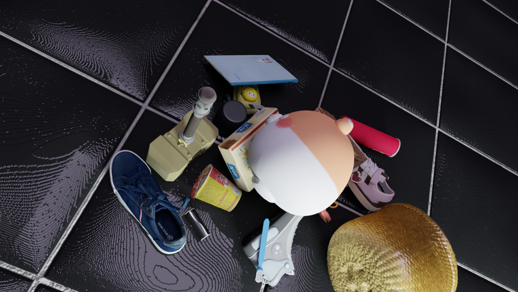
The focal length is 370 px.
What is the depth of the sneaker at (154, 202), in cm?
90.8
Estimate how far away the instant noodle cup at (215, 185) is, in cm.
99.7
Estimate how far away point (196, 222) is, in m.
0.95
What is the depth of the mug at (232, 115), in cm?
109.4
